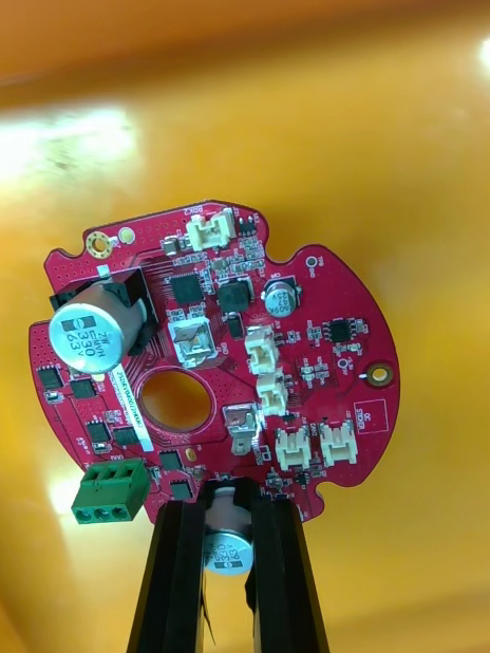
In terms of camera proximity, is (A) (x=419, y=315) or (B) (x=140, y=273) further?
(A) (x=419, y=315)

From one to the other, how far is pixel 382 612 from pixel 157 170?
204 millimetres

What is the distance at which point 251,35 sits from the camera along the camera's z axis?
0.102 m

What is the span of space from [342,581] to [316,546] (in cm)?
2.5

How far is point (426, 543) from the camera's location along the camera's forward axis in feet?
0.570

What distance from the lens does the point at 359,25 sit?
0.340 ft

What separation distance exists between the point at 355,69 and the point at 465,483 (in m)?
0.152

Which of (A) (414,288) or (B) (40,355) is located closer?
(B) (40,355)

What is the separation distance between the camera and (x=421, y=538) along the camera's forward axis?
0.172m

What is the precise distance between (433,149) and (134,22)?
86 millimetres

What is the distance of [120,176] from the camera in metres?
0.111

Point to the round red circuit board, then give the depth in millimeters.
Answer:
(211, 360), 109 millimeters

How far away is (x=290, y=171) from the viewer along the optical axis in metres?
0.115

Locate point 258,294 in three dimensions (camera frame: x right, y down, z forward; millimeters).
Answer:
(3, -8, 103)

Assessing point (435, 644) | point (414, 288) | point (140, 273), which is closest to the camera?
point (140, 273)

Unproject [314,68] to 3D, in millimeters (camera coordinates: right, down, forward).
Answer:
(18, -67, 106)

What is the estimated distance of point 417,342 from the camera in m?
0.139

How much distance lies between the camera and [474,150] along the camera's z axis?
0.118 m
